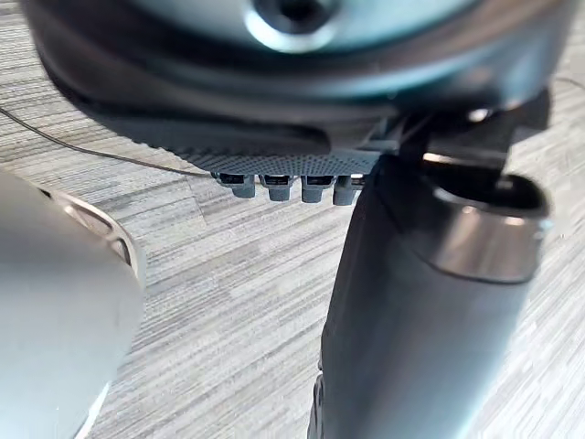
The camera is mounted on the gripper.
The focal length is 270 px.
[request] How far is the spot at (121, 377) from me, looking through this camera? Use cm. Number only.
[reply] 53.9
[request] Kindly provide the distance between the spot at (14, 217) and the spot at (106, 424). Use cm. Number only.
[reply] 59.3
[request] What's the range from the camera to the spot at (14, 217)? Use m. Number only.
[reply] 0.142
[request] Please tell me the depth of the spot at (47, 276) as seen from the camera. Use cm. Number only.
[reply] 14.3
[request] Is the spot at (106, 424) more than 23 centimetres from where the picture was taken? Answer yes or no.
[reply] yes
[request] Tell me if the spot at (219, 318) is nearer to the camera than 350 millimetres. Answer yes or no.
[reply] no
